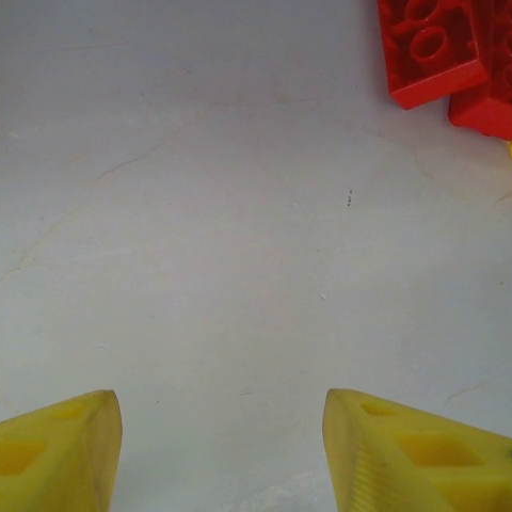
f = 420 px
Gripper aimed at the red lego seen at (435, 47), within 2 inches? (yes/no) no
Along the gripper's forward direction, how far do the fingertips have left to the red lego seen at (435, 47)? 109 millimetres
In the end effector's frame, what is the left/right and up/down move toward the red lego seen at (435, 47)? 82 millimetres right, 75 millimetres up
